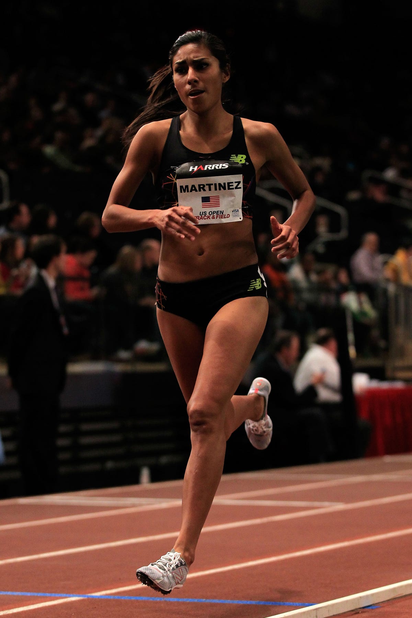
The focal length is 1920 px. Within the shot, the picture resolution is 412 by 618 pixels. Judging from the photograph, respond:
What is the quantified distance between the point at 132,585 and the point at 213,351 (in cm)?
142

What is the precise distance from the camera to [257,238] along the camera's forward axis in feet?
78.0

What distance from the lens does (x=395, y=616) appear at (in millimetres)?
6586

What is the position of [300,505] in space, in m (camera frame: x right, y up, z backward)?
(0.66, -1.38, -13.49)

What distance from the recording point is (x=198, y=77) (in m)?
7.19

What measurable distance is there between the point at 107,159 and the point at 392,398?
5.53m

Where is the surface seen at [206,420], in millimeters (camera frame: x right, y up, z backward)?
(1, -391, -6750)

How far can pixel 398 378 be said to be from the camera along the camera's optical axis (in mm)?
24578

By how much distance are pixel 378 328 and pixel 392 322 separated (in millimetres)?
272

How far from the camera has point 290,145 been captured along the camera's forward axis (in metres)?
38.8

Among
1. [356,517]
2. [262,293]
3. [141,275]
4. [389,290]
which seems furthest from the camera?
[389,290]

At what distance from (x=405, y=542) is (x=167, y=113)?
2.92 metres

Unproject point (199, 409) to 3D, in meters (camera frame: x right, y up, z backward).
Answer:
(-0.02, -0.35, -6.73)

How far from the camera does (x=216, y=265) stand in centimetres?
723

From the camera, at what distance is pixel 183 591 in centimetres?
766

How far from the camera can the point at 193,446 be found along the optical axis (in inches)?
267

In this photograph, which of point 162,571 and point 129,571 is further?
point 129,571

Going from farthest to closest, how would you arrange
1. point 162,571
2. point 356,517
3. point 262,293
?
point 356,517
point 262,293
point 162,571

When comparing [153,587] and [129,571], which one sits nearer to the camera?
[153,587]

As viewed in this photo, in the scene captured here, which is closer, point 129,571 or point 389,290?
point 129,571

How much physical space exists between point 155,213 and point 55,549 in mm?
3510

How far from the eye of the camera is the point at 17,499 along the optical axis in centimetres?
1424

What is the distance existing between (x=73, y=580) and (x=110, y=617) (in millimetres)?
1626
